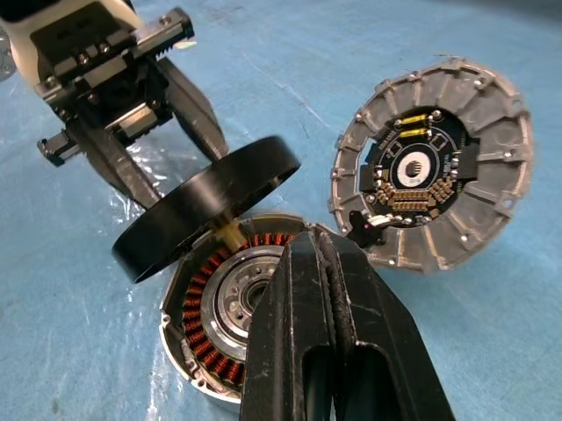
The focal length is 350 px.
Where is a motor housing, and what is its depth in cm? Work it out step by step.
Position in the image: (219, 315)
Opposite edges: (190, 383), (255, 215)
Apparent size = √((255 - 190)² + (383 - 215)²) = 180 px
Physical size ≈ 8.6 cm
Depth = focal length × physical size / apparent size = 350 × 8.6 / 180 = 16.7 cm
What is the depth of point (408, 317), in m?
0.07
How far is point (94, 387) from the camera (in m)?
0.17
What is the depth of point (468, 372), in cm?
16.1
